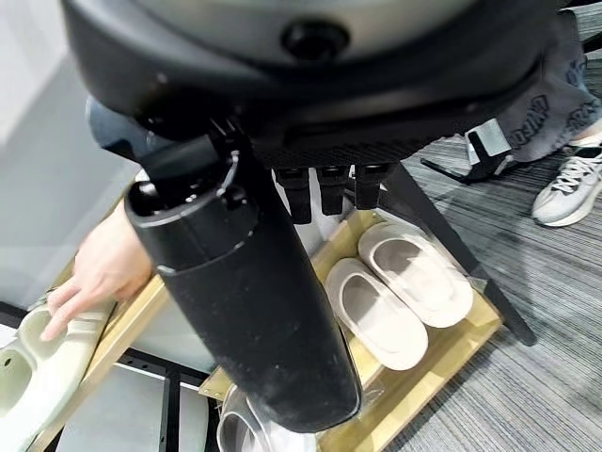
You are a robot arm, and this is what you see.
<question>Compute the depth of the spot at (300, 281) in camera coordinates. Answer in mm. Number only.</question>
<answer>66</answer>
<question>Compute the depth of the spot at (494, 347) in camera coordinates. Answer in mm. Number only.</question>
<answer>642</answer>
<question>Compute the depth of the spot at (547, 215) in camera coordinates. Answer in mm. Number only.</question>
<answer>669</answer>
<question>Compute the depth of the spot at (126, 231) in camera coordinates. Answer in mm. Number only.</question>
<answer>301</answer>
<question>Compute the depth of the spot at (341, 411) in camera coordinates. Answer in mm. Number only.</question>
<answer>88</answer>
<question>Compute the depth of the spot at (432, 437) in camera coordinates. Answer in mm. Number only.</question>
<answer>644</answer>
